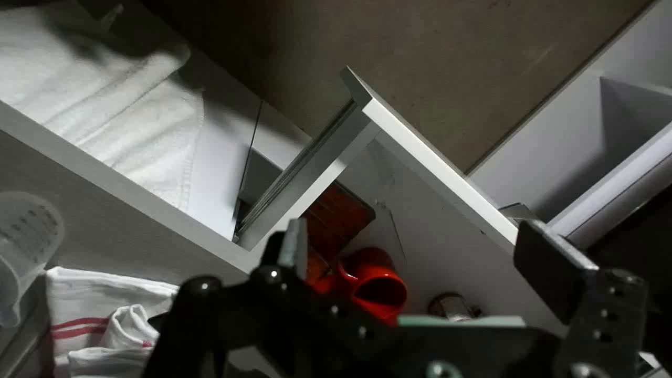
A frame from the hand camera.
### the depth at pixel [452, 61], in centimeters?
125.4

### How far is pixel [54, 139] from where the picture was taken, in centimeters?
35.9

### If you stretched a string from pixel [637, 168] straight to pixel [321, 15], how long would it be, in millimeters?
900

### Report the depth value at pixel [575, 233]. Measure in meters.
0.860

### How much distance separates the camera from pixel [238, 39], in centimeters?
116.5

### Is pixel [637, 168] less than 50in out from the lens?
Yes.

